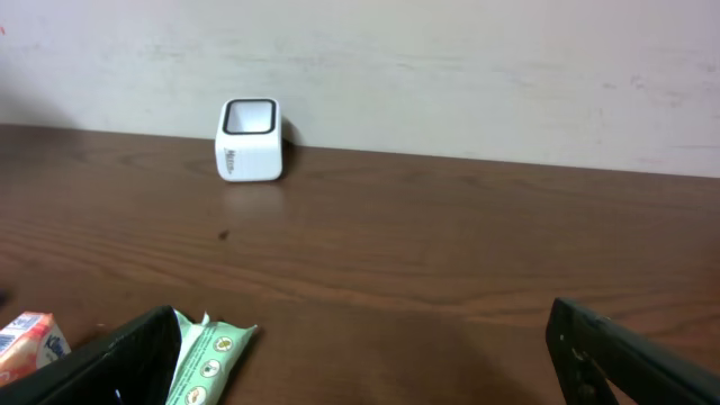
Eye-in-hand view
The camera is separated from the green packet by 10.0 inches.
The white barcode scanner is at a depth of 19.2 inches.
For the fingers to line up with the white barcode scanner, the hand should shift 5.8 inches to the left.
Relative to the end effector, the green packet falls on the left.
